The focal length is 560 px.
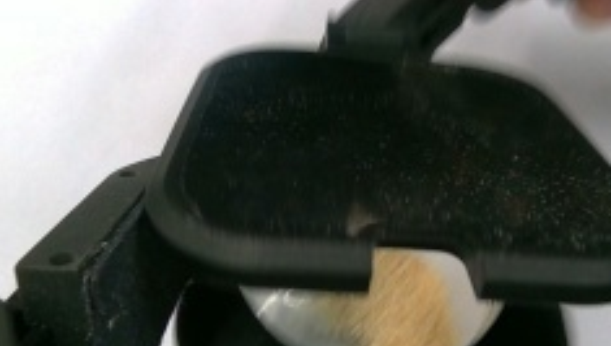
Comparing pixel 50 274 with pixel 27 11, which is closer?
pixel 50 274

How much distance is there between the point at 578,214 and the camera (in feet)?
0.265

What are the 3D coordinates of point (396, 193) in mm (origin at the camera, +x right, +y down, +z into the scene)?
(14, 3, 82)

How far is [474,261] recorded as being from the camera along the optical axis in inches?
2.90

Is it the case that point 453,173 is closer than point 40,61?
Yes

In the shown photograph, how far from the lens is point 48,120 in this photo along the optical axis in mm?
223

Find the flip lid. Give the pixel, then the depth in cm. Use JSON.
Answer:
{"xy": [399, 162], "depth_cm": 8.9}

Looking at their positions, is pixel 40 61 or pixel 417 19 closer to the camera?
pixel 417 19

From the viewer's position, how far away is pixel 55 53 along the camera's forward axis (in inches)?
9.51

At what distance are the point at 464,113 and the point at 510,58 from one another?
167 mm

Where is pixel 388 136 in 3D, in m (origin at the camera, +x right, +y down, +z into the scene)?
(0.014, -0.006, 0.094)

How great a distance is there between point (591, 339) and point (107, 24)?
0.754ft

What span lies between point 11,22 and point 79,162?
8.3cm

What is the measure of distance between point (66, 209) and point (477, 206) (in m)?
0.165

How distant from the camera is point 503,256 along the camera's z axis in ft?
0.240

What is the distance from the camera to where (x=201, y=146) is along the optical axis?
0.295 feet

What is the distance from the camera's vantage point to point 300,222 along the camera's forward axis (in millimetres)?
77

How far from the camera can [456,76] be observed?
0.391 feet
